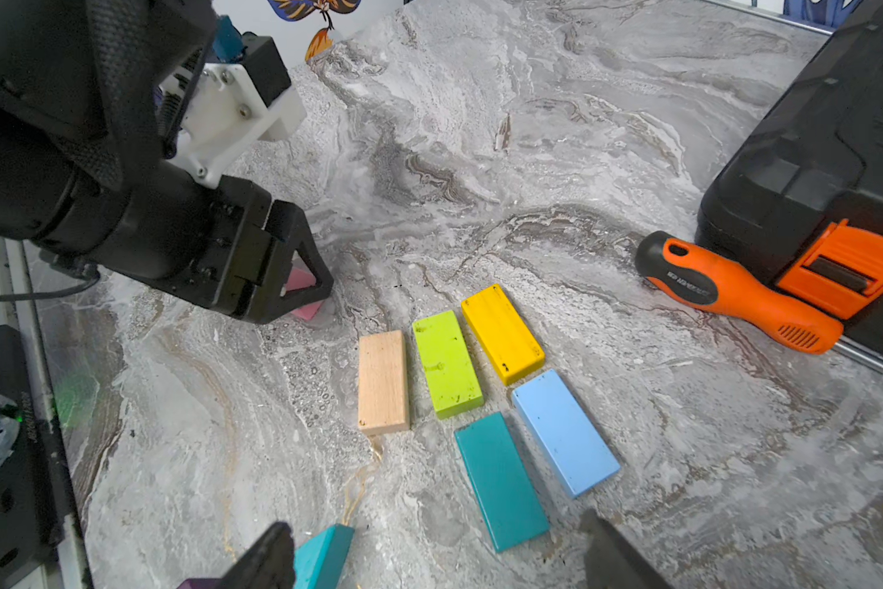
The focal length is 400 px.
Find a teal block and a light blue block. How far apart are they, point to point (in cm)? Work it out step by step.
Teal block: pixel (499, 482), depth ~ 20.6 cm
Light blue block: pixel (563, 433), depth ~ 21.4 cm
Gap across the image ~ 4.2 cm
Depth gap = 21.4 - 20.6 = 0.8 cm
Distance = sqrt(gap across the image**2 + depth gap**2) = sqrt(4.2**2 + 0.8**2) = 4.3 cm
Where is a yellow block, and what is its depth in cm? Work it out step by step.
Position in the image: (502, 333)
Edge pixels: (479, 292), (527, 375)
Size in pixels = sqrt((527 - 479)**2 + (375 - 292)**2) = 96 px
Physical size ~ 6.2 cm
Depth = focal length * physical size / size in pixels = 400 * 6.2 / 96 = 25.8 cm
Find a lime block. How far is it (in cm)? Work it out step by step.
Position in the image: (448, 364)
Edge pixels: (431, 316), (462, 412)
Size in pixels = sqrt((462 - 431)**2 + (412 - 316)**2) = 101 px
Physical size ~ 6.2 cm
Depth = focal length * physical size / size in pixels = 400 * 6.2 / 101 = 24.6 cm
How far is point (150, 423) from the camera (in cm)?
26.2
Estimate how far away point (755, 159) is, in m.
0.214
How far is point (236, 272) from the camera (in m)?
0.210
